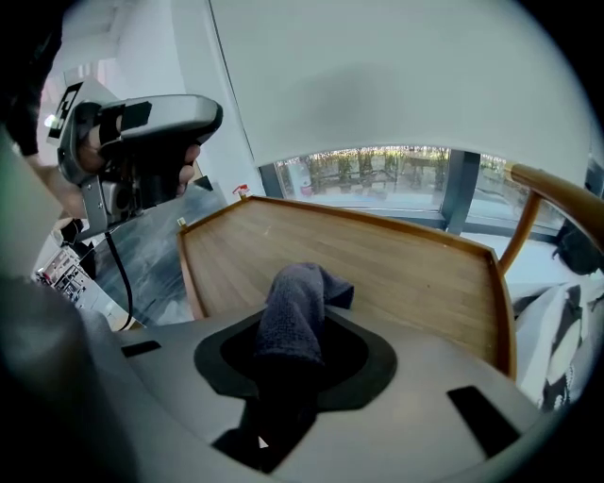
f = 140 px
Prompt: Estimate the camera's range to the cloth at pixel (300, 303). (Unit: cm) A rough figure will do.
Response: around 9 centimeters

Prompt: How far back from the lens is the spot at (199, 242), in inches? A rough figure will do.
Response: around 12 inches

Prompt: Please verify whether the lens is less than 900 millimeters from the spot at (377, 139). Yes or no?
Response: yes

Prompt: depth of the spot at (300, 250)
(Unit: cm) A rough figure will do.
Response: around 22 centimeters

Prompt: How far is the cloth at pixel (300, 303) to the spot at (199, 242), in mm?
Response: around 333 millimeters

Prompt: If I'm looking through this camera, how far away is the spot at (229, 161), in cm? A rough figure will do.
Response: around 54 centimeters

